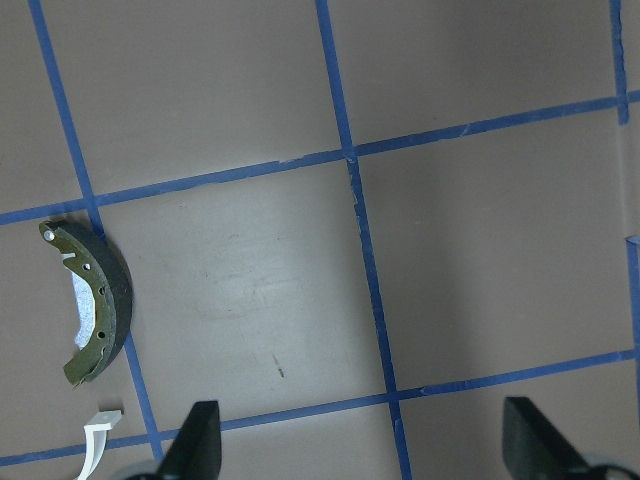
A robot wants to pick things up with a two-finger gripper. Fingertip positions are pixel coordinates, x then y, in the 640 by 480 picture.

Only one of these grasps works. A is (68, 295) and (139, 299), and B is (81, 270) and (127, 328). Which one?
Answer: A

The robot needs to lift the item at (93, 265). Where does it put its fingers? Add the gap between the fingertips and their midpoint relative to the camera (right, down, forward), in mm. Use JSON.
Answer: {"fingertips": [[69, 302], [140, 296]], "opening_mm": 68, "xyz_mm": [-203, 54, 432]}

